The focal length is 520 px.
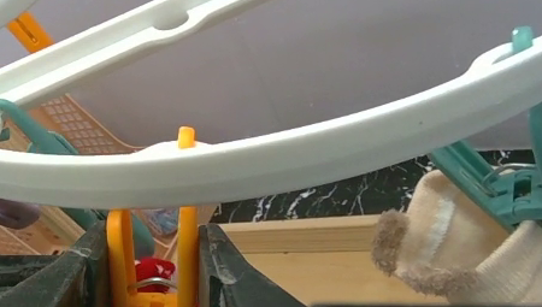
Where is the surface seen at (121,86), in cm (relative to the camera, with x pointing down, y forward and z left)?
(-11.6, 87.2, 25.8)

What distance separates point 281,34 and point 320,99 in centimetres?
10.9

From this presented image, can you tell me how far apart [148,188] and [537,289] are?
0.133 meters

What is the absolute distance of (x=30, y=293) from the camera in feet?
0.278

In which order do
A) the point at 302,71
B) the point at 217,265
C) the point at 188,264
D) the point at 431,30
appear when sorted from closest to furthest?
the point at 217,265 → the point at 188,264 → the point at 431,30 → the point at 302,71

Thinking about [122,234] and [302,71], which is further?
[302,71]

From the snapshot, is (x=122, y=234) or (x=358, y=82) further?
(x=358, y=82)

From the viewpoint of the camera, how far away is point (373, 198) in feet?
2.311

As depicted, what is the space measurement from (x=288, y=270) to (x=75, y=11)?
20.22 inches

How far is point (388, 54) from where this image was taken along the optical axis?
65.2 cm

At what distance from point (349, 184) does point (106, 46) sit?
1.994 feet

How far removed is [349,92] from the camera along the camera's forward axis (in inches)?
28.01

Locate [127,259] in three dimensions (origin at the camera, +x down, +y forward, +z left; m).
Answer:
(0.026, 0.125, 0.036)

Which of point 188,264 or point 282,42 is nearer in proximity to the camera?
point 188,264

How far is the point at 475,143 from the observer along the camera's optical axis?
69.6 centimetres

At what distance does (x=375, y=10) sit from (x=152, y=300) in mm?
545

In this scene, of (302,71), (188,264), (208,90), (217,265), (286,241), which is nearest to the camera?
(217,265)

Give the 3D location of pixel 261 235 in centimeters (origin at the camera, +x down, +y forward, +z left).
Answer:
(10.5, 67.1, 1.4)

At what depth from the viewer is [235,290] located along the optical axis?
0.091 metres

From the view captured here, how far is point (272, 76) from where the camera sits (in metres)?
0.740

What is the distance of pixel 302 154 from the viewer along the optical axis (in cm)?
12.3

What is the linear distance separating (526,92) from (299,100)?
24.63 inches

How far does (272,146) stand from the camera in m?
0.121
